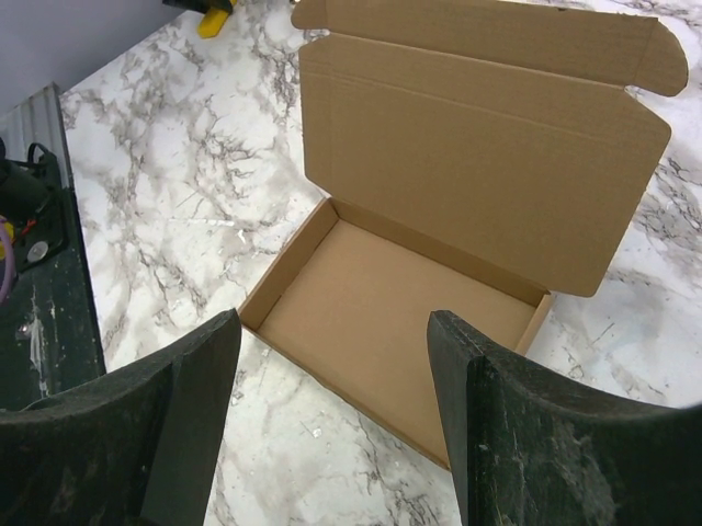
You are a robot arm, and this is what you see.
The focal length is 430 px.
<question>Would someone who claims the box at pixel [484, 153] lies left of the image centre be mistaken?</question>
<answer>yes</answer>
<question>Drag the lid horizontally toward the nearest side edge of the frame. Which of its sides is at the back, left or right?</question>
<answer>left</answer>
